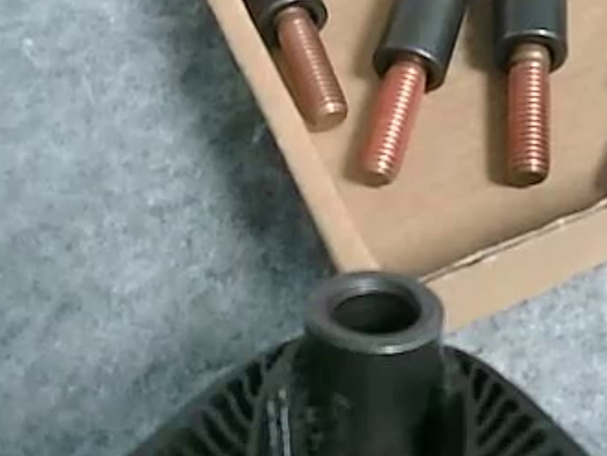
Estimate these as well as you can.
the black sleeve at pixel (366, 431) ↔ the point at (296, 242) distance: 75 mm.
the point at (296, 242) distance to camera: 183 mm.
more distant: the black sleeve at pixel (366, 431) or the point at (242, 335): The point at (242, 335).
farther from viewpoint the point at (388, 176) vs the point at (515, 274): The point at (388, 176).
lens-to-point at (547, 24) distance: 177 mm.
